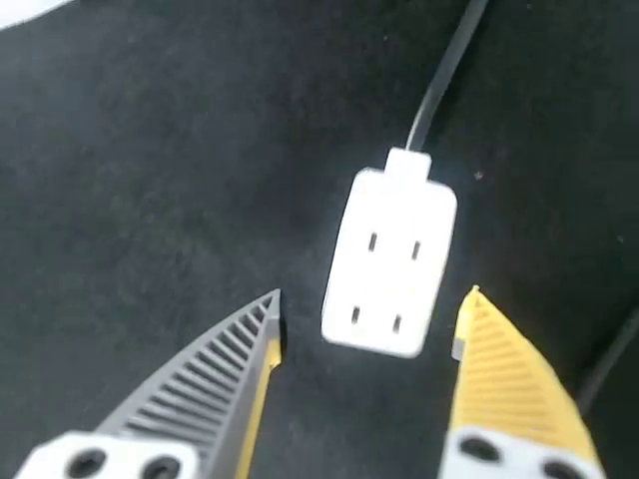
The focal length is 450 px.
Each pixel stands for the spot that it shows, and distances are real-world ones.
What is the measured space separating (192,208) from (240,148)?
0.02 metres

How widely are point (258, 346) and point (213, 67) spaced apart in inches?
3.19

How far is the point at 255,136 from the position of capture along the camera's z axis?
0.442ft

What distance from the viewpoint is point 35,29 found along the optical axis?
132 millimetres

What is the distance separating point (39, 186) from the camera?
0.469ft

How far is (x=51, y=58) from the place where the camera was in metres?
0.13

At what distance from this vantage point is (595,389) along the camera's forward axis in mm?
145

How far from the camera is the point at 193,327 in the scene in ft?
0.49

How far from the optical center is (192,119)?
13.5 cm

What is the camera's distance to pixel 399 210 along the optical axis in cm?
12.3

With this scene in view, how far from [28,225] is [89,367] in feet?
0.17

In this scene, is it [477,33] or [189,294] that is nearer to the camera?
[477,33]

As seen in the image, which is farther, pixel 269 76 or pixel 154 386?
pixel 269 76

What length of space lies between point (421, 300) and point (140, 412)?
0.08m

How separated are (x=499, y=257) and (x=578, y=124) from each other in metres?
0.04

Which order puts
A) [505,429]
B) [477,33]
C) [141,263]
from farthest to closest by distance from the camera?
[141,263] > [477,33] > [505,429]

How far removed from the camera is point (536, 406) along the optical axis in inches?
3.19

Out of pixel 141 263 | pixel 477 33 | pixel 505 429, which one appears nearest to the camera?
pixel 505 429

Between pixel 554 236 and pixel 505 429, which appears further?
pixel 554 236

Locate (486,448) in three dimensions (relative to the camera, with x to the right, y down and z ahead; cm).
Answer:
(2.8, 3.4, 7.3)

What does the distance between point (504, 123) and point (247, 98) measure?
74mm

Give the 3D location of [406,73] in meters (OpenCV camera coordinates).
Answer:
(0.028, -0.045, 0.128)

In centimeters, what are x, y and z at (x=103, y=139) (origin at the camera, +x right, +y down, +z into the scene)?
(-6.2, -2.9, 13.8)
